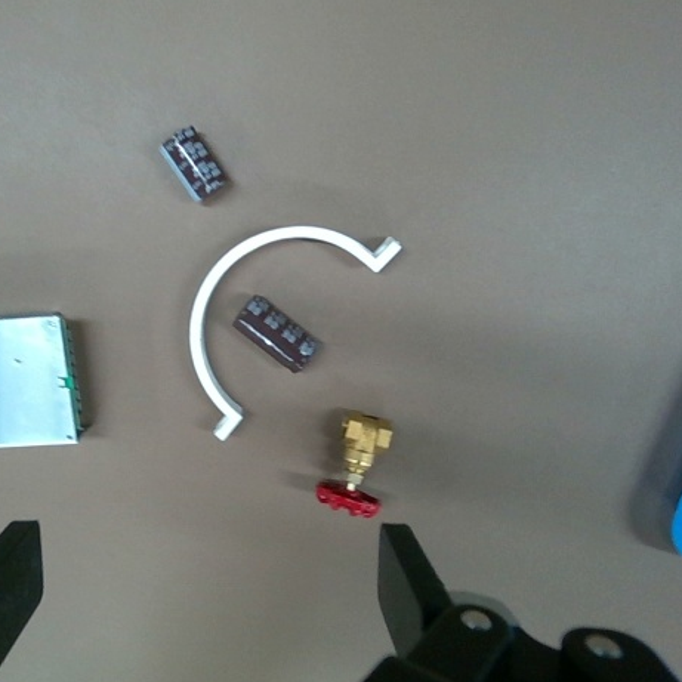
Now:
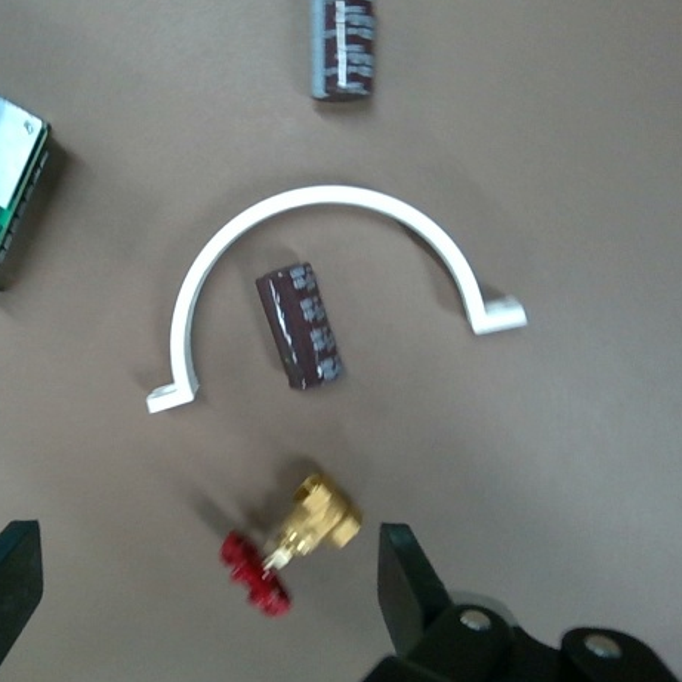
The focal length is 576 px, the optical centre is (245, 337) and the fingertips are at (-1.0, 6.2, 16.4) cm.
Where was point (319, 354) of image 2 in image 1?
[296, 343]
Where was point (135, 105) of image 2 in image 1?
[100, 270]
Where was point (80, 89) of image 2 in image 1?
[64, 281]
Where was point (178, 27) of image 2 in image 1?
[96, 211]
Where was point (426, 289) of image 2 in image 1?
[336, 263]
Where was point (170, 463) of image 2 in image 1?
[256, 464]
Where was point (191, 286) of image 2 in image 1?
[197, 351]
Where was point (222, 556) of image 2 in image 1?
[320, 501]
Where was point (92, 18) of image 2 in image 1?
[45, 238]
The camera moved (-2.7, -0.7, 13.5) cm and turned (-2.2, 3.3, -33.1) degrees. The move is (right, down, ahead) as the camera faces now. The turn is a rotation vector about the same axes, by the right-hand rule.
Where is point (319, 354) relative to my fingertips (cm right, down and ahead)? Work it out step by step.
Same point in image 1: (296, 343)
Lens distortion: small
Without the rotation = (296, 343) rotated by (2.2, -3.3, 33.1) degrees = (259, 340)
Shift in x = 259 - 319 = -60 px
Pixels from centre = 259 - 245 = 14 px
Depth = (focal length * move right - pixels from centre * move ahead) / shift = (576 * (-2.7) - 14 * 13.5) / (-60) = (-1555.2 - 189) / (-60) = -1744.2 / (-60) = 29.1 cm
Right of the camera = (x - centre x) * depth / focal length = (319 - 245) * 29.1 / 576 = 3.7 cm
Down from the camera = (y - centre y) * depth / focal length = (354 - 337) * 29.1 / 576 = 0.9 cm
Offset = (right, down, depth) - fingertips = (3.7, 0.9, 29.1) - (-1.0, 6.2, 16.4) = (4.7, -5.3, 12.7) cm
Between the fingers? no
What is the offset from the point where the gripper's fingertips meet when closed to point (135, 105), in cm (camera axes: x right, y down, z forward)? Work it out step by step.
Same point in image 1: (100, 270)
Lens distortion: small
Without the rotation = (100, 270) rotated by (2.2, -3.3, 33.1) degrees = (133, 168)
Shift in y = 168 - 105 = 63 px
Pixels from centre = 168 - 337 = -169 px
Depth = (focal length * move down - pixels from centre * move ahead) / shift = (576 * (-0.7) - (-169) * 13.5) / 63 = (-403.2 - (-2281.5)) / 63 = 1878.3 / 63 = 29.8 cm
Right of the camera = (x - centre x) * depth / focal length = (135 - 245) * 29.8 / 576 = -5.7 cm
Down from the camera = (y - centre y) * depth / focal length = (105 - 337) * 29.8 / 576 = -12.0 cm
Offset = (right, down, depth) - fingertips = (-5.7, -12.0, 29.8) - (-1.0, 6.2, 16.4) = (-4.7, -18.2, 13.4) cm
Between the fingers? no
